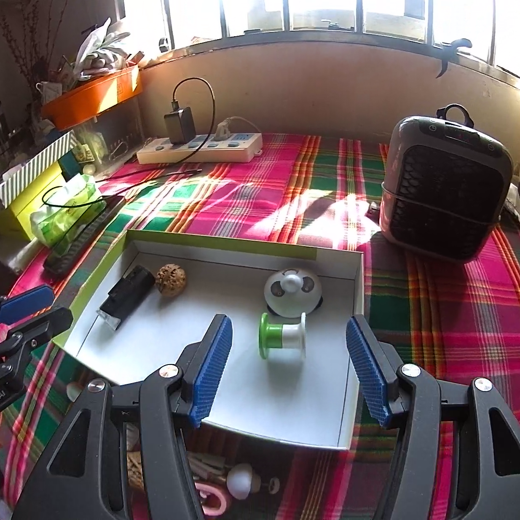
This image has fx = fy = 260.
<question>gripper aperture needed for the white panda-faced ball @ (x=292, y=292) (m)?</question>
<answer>0.045</answer>
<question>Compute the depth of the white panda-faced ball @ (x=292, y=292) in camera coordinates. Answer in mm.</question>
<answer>196</answer>
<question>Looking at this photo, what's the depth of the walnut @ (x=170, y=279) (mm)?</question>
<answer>209</answer>
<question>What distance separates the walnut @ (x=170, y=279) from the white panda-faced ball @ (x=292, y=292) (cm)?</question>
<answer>10.6</answer>
